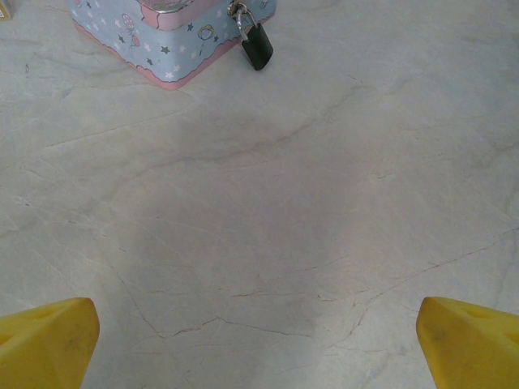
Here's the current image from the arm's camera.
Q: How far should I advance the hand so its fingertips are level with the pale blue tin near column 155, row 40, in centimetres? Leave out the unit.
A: 18.9
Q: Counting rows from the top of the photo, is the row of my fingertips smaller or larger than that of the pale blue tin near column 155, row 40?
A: larger
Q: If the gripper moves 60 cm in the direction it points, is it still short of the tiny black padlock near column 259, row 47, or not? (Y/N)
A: N
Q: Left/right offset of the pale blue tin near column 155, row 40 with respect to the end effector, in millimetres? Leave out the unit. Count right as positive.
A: -73
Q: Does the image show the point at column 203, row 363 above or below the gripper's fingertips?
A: below
